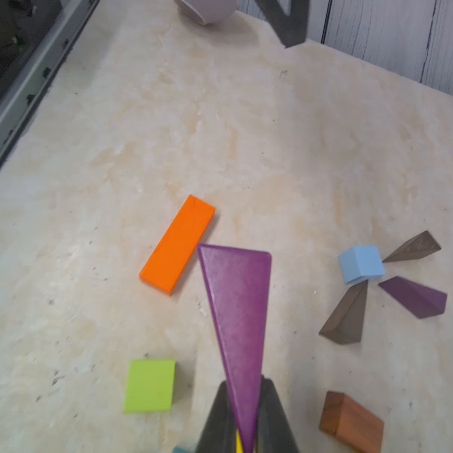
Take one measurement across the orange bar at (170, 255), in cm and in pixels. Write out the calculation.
Actual span ≈ 8.6 cm
Opposite edges: (153, 286), (201, 200)
Apparent span = √((201 − 153)² + (286 − 200)²) = 98 px
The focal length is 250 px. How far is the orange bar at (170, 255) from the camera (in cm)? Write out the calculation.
Depth = focal length × actual span / apparent span = 250 × 8.6 / 98 = 21.9 cm
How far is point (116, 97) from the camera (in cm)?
28.8
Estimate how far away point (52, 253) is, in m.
0.21
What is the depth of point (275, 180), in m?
0.30
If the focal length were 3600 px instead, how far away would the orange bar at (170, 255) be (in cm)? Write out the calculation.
Depth = focal length × actual span / apparent span = 3600 × 8.6 / 98 = 315.9 cm
